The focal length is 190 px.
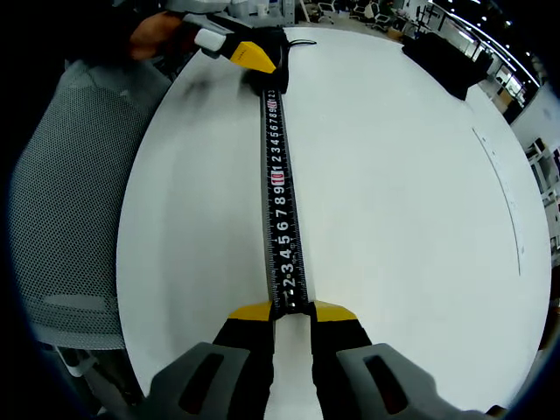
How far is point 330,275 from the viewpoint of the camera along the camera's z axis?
0.131 m

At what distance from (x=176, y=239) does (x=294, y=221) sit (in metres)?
0.104

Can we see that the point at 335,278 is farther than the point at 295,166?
No

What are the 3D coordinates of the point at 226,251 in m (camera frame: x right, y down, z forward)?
(-0.048, 0.029, 0.138)

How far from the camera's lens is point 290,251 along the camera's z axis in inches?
4.93

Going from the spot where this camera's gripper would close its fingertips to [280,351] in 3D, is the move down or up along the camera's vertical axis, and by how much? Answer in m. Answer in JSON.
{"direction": "down", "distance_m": 0.041}

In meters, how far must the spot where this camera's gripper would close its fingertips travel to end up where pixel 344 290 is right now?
0.039

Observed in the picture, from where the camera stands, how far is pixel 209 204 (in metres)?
0.152

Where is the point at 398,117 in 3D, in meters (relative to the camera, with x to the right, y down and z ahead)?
(0.145, -0.127, 0.186)

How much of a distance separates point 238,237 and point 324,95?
196mm

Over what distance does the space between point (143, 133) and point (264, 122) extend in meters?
0.217

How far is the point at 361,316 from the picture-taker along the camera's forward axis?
12.0cm

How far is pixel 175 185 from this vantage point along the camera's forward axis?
6.26 inches

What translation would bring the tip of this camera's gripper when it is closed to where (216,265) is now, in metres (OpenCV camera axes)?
(-0.059, -0.022, 0.009)

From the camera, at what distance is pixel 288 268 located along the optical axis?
0.120 meters

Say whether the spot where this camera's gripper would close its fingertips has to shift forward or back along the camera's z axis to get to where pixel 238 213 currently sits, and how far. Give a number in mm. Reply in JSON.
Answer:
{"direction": "forward", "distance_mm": 23}

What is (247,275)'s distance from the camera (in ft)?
0.434

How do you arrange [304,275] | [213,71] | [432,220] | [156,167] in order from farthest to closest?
[213,71]
[156,167]
[432,220]
[304,275]

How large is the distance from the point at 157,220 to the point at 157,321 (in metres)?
0.097

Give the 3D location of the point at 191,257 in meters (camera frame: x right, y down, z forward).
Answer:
(-0.080, 0.035, 0.137)

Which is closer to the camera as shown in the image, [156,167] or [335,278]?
[335,278]

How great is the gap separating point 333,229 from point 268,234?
5.1cm

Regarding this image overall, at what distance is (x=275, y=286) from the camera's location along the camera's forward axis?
0.114m

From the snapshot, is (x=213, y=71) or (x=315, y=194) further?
(x=213, y=71)

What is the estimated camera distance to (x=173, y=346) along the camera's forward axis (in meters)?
0.110

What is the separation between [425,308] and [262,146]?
0.695 feet

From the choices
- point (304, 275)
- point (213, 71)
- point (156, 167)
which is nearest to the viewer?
point (304, 275)
